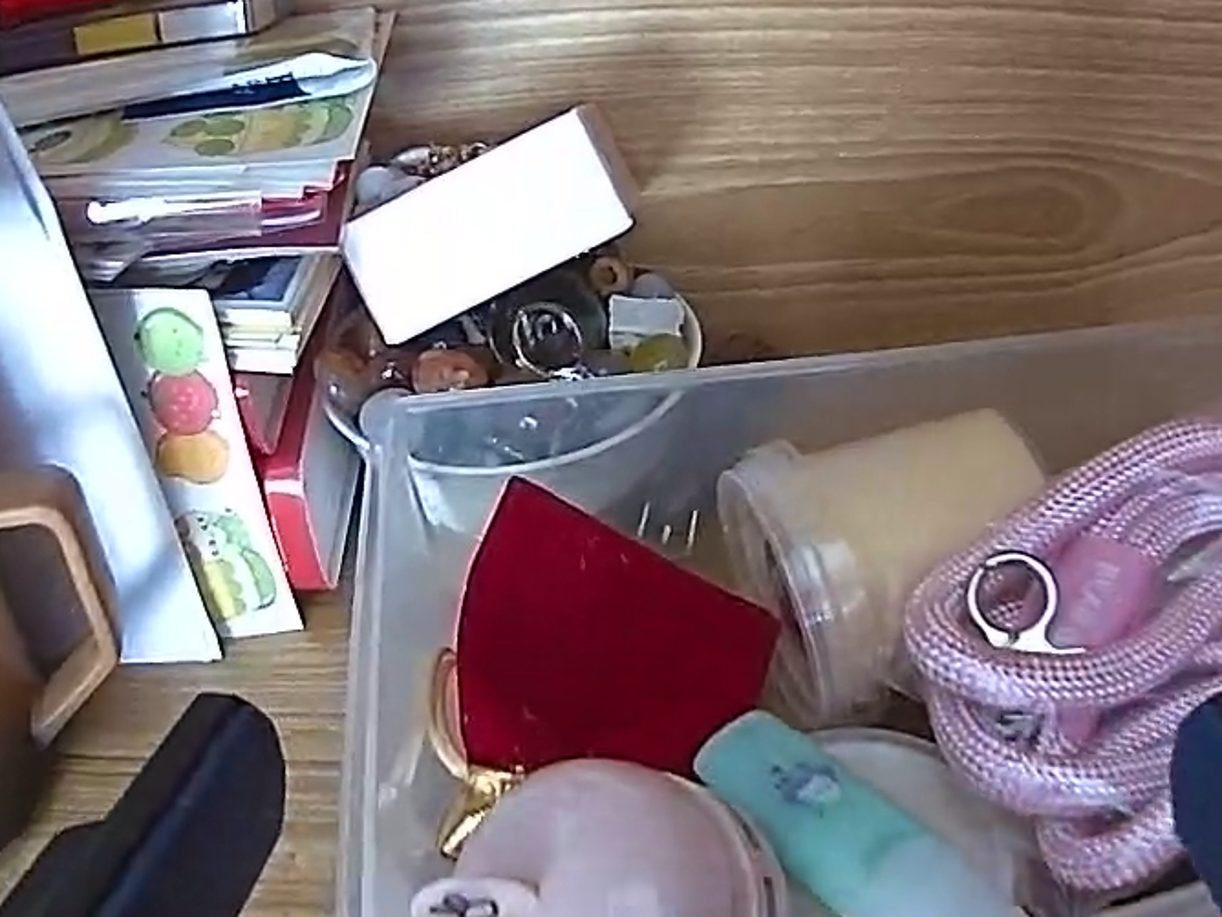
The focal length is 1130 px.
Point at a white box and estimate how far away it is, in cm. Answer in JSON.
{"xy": [494, 226], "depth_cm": 27.6}
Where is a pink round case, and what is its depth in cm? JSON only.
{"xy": [622, 912], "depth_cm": 16.7}
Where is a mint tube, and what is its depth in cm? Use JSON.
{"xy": [842, 820], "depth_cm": 19.5}
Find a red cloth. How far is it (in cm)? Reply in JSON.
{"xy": [604, 637], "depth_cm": 24.5}
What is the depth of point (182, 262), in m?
0.239
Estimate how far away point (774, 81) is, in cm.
34.2
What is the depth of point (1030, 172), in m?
0.369
